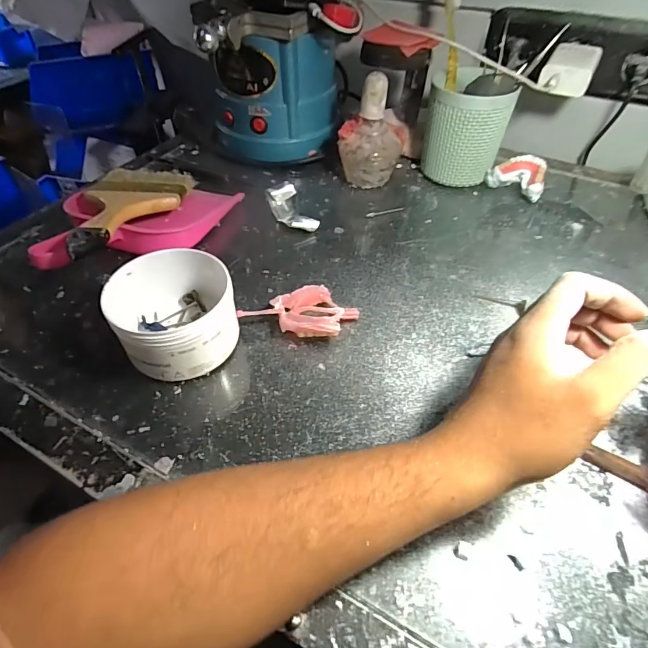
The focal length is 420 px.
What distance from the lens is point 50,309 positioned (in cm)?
38.4

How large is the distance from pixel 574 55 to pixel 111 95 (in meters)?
0.74

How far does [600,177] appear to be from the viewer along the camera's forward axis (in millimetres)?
568

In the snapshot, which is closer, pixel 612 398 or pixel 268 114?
pixel 612 398

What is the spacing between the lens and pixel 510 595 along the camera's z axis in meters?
0.23

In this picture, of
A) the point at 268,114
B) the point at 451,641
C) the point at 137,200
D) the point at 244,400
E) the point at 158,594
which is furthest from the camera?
the point at 268,114

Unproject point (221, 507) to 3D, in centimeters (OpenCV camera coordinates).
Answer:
(-5.0, 8.9, 20.4)

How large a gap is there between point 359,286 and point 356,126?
0.21 metres

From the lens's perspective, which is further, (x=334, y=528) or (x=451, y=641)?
(x=451, y=641)

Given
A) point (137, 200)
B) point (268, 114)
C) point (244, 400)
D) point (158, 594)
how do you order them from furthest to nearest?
point (268, 114)
point (137, 200)
point (244, 400)
point (158, 594)

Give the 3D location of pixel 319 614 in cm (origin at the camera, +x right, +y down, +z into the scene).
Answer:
(-0.3, 16.0, 23.1)

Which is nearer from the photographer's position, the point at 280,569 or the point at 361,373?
the point at 280,569

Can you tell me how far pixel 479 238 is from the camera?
0.46 m

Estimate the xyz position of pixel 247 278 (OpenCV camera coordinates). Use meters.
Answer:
(-0.075, -0.045, 0.413)

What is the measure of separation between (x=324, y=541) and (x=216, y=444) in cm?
12.3

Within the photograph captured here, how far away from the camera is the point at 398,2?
58.5 cm

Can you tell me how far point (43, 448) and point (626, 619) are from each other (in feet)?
1.22

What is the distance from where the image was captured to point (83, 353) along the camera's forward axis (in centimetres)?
35.2

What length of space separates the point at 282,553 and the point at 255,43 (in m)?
0.51

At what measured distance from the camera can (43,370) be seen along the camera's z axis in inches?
13.33

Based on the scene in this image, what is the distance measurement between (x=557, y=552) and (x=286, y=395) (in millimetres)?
198

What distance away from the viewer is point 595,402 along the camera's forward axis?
197 millimetres

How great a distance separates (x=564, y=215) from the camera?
48.9cm
